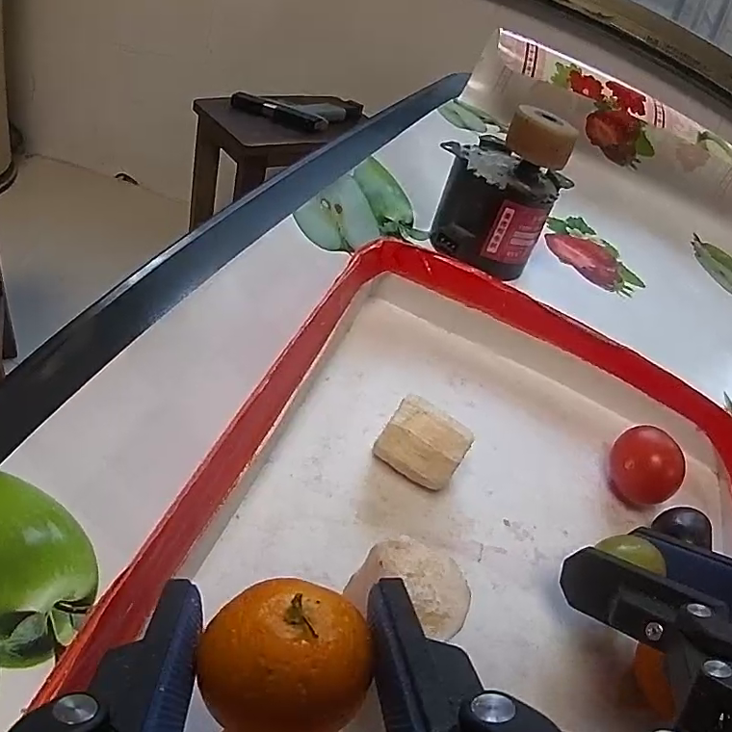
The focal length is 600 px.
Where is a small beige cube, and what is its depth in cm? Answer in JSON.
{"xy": [421, 443], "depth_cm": 18.3}
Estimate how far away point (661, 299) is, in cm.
32.8
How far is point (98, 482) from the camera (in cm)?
16.7
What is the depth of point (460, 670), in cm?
8.9
